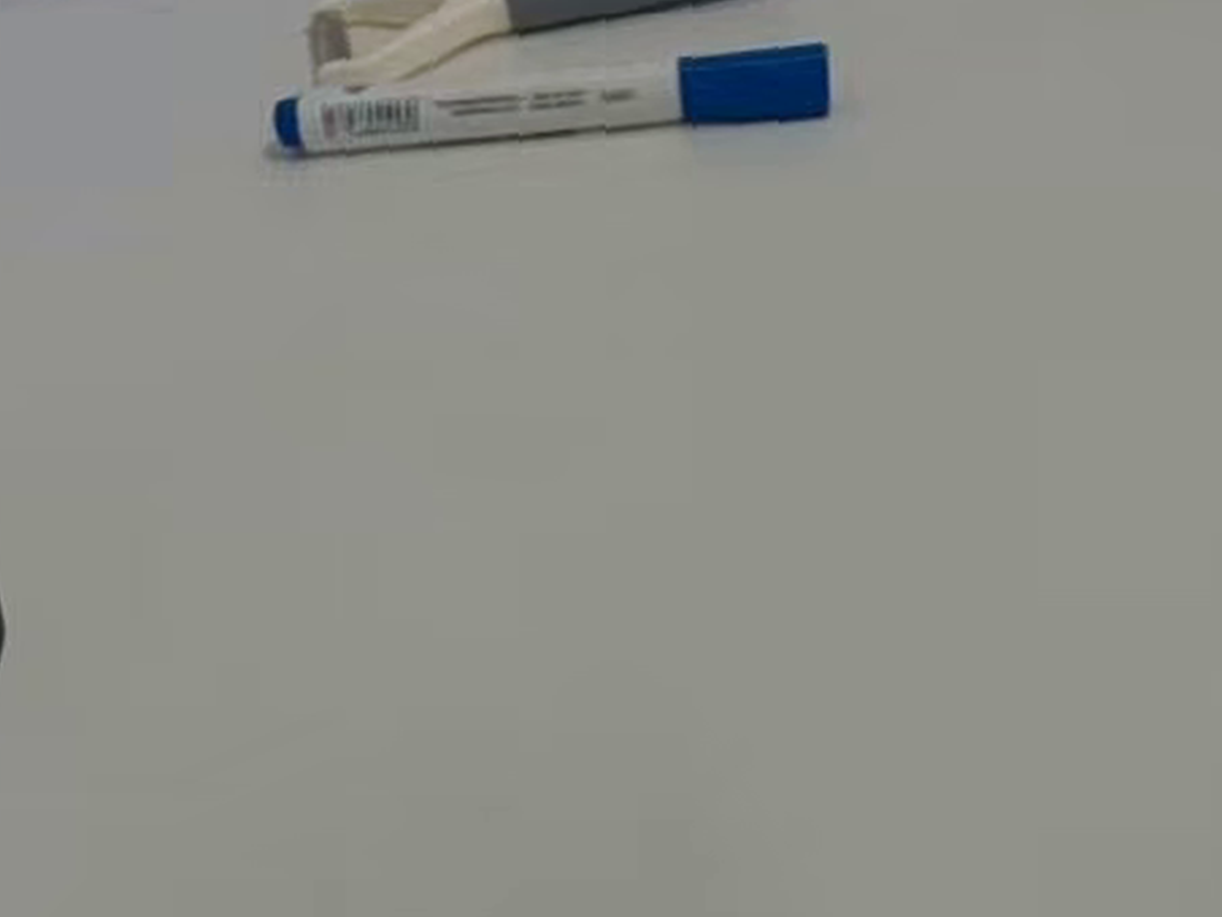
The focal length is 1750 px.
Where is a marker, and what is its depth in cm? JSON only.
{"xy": [766, 82], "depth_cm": 44.3}
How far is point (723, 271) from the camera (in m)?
0.40
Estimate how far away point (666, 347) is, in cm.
37.3
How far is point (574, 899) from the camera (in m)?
0.26
